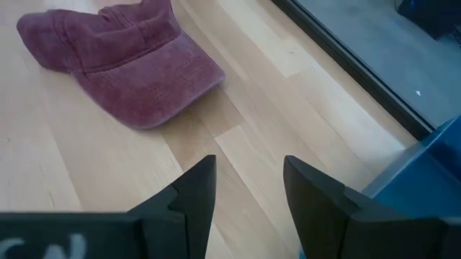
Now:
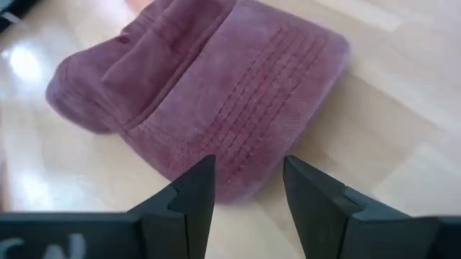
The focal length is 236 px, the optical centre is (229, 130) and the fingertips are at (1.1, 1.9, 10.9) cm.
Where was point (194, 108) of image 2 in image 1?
[146, 73]
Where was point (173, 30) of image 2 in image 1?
[148, 32]
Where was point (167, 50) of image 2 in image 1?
[142, 40]
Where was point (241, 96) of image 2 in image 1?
[173, 76]
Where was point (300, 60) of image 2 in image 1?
[203, 71]
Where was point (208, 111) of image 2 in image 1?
[154, 77]
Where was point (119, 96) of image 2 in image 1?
[101, 50]
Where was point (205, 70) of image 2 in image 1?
[158, 58]
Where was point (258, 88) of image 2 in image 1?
[182, 75]
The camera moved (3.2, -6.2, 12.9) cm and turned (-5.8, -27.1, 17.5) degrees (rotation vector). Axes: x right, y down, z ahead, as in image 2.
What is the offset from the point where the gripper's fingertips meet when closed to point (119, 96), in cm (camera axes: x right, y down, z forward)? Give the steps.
Same point in image 1: (101, 50)
Lens distortion: small
With the camera's turn undone = (101, 50) rotated by (5.8, 27.1, -17.5) degrees = (201, 58)
Shift in x = 201 - 119 = 82 px
Pixels from centre = 201 - 229 = -28 px
Depth = (focal length · move right - pixels from centre · move ahead) / shift = (236 · 3.2 - (-28) · 12.9) / 82 = (755.2 - (-361.2)) / 82 = 1116.4 / 82 = 13.6 cm
Right of the camera = (x - centre x) · depth / focal length = (119 - 229) · 13.6 / 236 = -6.3 cm
Down from the camera = (y - centre y) · depth / focal length = (96 - 130) · 13.6 / 236 = -2.0 cm
From the fingertips = (right, down, depth) - fingertips = (-6.3, -2.0, 13.6) - (1.1, 1.9, 10.9) = (-7.4, -3.9, 2.7) cm
Between the fingers? no
